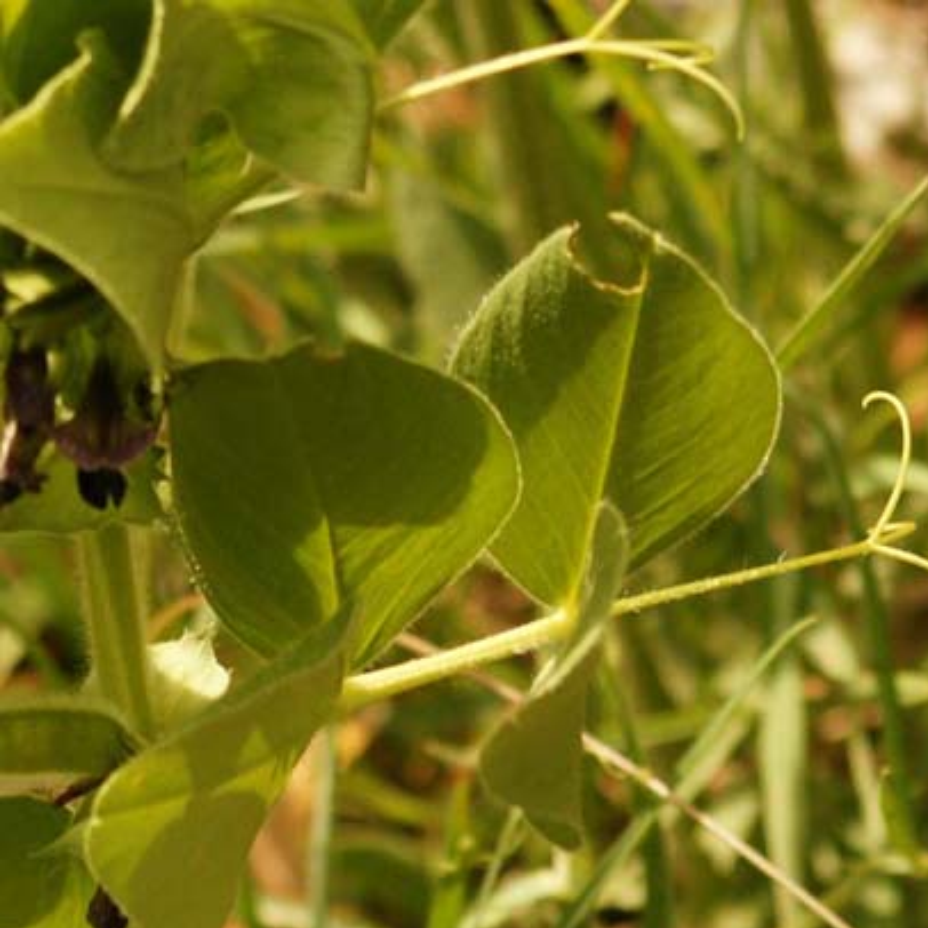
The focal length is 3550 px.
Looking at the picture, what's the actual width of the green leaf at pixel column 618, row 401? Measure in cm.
Approximately 2.8 cm.

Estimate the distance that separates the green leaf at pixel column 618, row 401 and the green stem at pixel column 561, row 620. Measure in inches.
Approximately 0.8 in.

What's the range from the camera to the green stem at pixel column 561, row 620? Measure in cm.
Approximately 30.3 cm.

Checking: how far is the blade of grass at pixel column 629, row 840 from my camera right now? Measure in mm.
Approximately 400 mm.

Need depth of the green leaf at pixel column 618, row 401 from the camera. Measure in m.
Approximately 0.306 m.

